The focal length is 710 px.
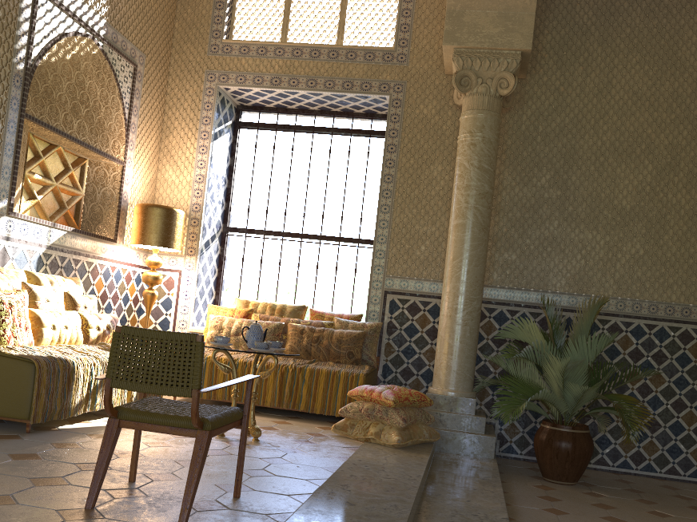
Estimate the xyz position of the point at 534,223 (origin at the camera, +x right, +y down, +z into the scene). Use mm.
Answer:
(2786, -554, 10595)

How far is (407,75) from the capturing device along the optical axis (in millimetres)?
11170

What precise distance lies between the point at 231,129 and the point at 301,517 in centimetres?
879

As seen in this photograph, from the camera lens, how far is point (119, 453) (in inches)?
247

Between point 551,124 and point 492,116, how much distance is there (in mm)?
1268

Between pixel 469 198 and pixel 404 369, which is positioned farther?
pixel 404 369

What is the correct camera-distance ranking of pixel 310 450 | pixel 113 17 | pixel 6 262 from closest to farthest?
pixel 310 450 < pixel 6 262 < pixel 113 17

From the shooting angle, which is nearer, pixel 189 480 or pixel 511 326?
pixel 189 480

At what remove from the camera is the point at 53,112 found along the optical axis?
8.85m

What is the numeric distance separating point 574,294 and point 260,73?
236 inches

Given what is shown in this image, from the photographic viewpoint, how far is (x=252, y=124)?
41.1 feet

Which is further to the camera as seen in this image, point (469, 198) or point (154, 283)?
point (154, 283)

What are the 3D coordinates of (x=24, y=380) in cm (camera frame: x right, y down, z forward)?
(-306, 113, 670)

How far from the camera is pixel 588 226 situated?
34.3ft

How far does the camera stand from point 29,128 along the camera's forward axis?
28.7 ft

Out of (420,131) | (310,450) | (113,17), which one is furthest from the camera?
(420,131)

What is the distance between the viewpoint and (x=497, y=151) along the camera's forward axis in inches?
398

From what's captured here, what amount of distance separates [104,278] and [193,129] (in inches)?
115

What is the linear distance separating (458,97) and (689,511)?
640 centimetres

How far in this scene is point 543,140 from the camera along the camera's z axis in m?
10.7

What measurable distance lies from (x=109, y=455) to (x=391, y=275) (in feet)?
21.9

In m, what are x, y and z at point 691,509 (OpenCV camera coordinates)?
(4.04, 2.93, 8.08)

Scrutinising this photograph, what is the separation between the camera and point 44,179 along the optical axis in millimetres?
9184
